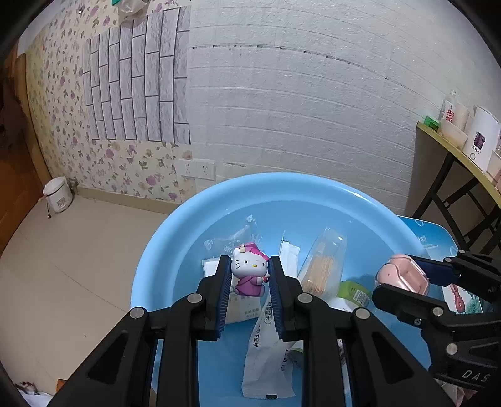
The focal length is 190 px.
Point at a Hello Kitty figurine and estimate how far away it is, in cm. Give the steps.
Pixel: (249, 265)
Edge pixels: (249, 242), (249, 296)
Size in the image = 296 − 242 = 54 px
Physical size ≈ 3.5 cm
Distance = focal length × physical size ÷ size in the image = 190 × 3.5 ÷ 54 = 12.3 cm
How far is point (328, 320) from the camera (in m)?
0.062
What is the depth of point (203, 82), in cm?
55.8
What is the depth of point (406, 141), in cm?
54.0
